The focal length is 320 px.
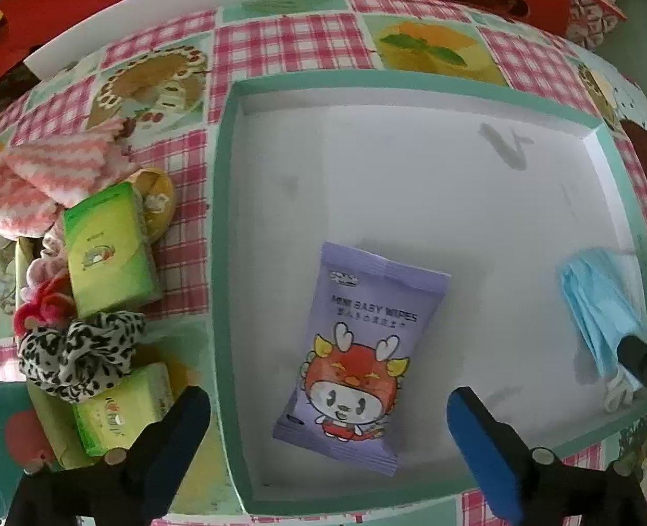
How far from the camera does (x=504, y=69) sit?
0.22m

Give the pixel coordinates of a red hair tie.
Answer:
(41, 305)

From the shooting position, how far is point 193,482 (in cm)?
13.7

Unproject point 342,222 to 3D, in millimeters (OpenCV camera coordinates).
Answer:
(10, -22, 171)

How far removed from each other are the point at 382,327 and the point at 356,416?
0.04 meters

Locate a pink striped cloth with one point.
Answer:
[47, 174]

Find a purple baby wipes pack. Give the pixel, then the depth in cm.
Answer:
(359, 357), 13.6 cm

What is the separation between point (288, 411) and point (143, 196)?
14.2cm

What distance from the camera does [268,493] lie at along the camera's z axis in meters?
0.13

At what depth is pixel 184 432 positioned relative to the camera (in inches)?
3.08

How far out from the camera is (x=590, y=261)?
0.15 metres

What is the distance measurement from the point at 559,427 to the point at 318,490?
0.15 m

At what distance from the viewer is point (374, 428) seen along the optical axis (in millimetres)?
124

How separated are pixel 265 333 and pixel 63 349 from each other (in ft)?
0.32

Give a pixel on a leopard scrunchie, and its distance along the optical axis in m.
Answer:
[78, 352], 0.088 m

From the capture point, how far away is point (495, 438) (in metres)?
0.07

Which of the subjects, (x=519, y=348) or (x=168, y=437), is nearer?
(x=168, y=437)

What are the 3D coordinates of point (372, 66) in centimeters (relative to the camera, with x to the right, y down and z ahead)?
(3.6, -14.9, 20.7)

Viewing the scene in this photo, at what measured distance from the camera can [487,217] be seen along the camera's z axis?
6.84 inches

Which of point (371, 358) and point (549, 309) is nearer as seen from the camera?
point (371, 358)

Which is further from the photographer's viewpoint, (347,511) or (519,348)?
(519,348)
